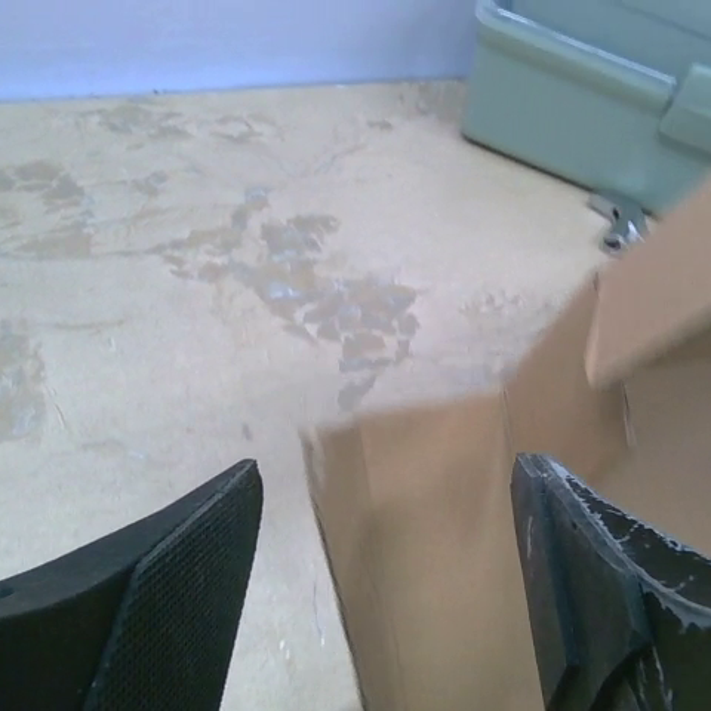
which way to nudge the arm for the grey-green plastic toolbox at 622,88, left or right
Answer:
It's right for the grey-green plastic toolbox at 622,88.
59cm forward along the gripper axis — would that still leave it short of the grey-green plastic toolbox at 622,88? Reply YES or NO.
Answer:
NO.
